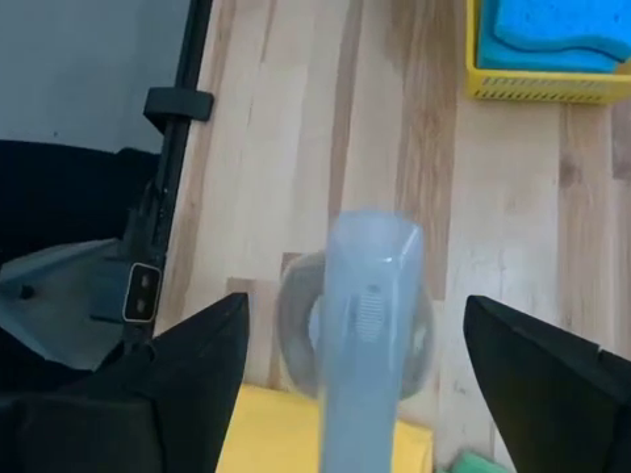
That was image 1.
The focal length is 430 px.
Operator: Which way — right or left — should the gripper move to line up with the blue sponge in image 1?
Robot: right
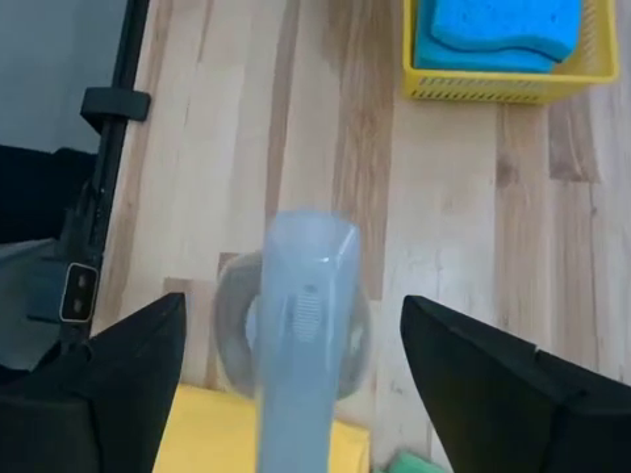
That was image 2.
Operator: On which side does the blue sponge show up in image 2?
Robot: right
